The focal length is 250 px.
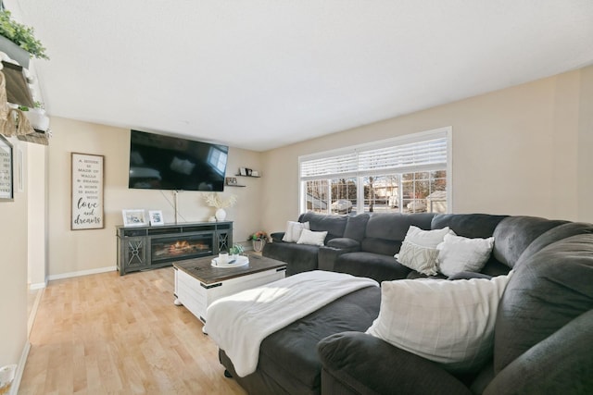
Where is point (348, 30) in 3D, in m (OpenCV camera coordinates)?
(0.38, -1.23, 1.84)

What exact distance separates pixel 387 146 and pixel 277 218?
2.89 m

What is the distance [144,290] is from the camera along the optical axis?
3.27 metres

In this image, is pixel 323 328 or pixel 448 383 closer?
pixel 448 383

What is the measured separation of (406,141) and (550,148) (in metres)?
1.52

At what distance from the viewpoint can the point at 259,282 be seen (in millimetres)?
2607

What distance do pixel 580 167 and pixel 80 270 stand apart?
639 cm

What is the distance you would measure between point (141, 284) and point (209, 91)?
109 inches

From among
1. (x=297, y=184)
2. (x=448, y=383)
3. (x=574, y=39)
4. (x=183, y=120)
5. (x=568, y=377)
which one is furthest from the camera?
(x=297, y=184)

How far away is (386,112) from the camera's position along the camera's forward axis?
352cm

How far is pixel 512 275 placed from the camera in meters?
0.92

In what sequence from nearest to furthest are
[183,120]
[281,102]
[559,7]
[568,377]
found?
[568,377] < [559,7] < [281,102] < [183,120]

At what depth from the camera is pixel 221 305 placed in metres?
1.61

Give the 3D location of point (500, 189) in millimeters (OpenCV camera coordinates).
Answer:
(2331, -95, 2861)

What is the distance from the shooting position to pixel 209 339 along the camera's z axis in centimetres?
214

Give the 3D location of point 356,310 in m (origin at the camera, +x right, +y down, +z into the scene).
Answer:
(0.37, 0.70, 1.54)

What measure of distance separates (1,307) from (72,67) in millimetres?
2140

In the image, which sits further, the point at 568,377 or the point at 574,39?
the point at 574,39

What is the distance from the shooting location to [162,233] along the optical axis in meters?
4.32

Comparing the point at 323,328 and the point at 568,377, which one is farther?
the point at 323,328

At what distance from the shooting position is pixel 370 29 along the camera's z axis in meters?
1.83

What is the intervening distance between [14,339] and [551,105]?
480 centimetres

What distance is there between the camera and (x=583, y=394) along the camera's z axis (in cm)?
44
